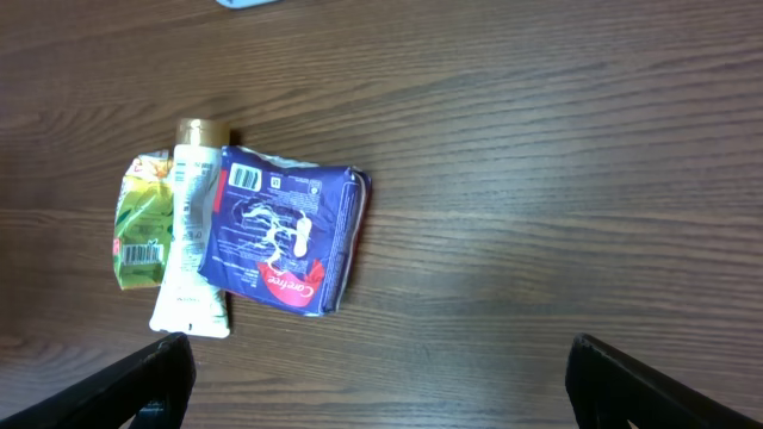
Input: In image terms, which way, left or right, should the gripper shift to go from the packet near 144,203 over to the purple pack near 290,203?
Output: right
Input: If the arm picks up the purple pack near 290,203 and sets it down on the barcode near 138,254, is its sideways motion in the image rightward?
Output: no
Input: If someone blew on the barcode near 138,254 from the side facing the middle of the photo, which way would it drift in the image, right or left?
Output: left
